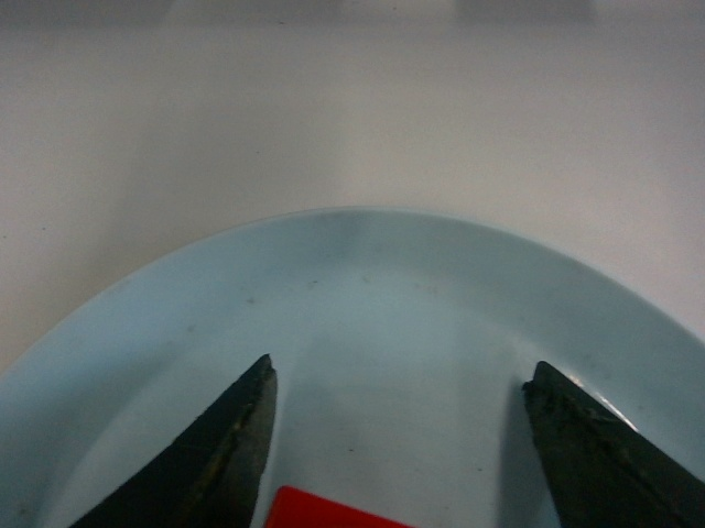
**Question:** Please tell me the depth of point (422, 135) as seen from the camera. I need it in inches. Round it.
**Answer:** Approx. 6 in

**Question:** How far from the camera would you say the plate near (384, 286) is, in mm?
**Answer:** Approx. 111 mm

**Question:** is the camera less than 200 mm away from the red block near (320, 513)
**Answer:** Yes

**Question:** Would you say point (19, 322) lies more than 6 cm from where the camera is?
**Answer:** Yes

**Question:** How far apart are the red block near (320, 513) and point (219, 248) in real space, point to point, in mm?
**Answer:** Approx. 62 mm

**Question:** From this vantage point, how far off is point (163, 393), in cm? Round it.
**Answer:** Approx. 10 cm

